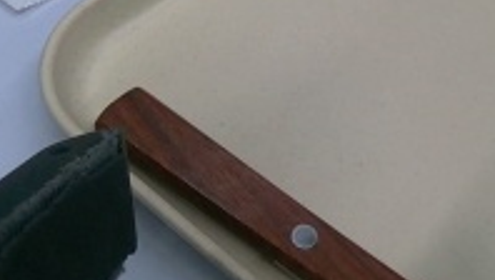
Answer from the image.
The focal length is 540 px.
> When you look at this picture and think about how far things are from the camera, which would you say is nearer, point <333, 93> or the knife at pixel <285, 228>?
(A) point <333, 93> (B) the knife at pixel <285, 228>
B
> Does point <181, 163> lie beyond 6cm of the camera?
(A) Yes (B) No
A
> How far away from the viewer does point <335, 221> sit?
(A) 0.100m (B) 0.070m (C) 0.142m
C
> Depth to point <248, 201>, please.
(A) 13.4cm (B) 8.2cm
A
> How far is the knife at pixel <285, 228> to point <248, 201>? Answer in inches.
0.5in.
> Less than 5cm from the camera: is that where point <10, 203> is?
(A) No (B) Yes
A
